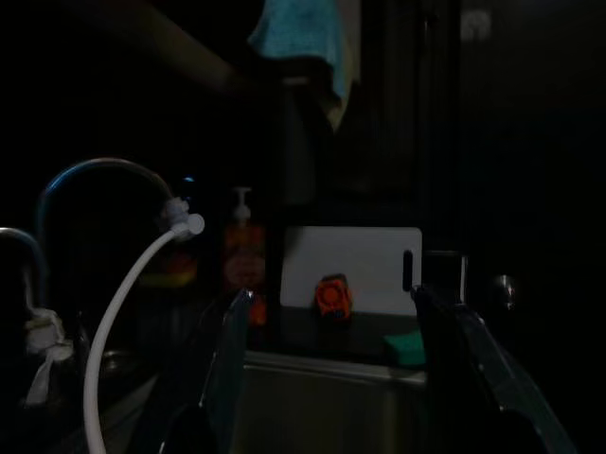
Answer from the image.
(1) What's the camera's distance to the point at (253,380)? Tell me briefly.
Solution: Approximately 23.7 inches.
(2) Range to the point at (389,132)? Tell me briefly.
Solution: 31.3 inches or so.
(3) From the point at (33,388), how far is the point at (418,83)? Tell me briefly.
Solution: I'd say 30.1 inches.
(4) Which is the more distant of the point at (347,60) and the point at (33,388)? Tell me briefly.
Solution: The farther one is the point at (347,60).
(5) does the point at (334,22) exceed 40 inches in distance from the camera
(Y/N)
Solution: N
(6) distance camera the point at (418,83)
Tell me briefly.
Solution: That's 30.1 inches.
